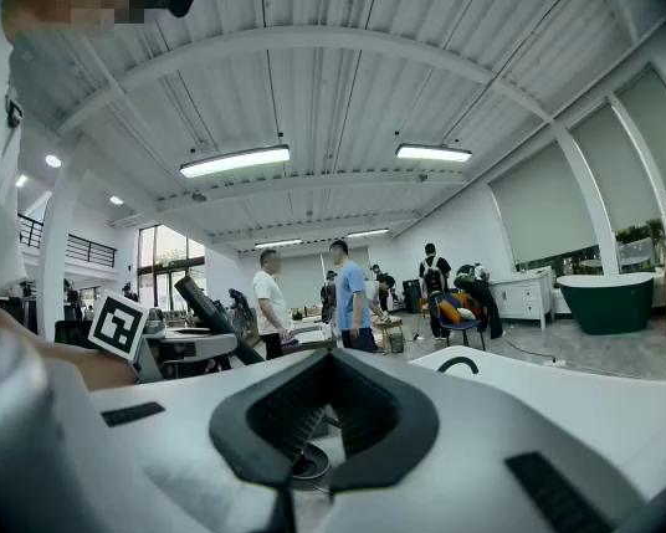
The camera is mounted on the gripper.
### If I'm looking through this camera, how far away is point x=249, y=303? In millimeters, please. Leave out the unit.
5035

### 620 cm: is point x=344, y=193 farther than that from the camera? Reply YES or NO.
NO

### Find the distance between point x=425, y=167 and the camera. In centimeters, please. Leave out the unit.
266.8

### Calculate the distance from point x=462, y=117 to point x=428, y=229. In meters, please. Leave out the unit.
3.242

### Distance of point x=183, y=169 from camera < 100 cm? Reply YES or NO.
NO

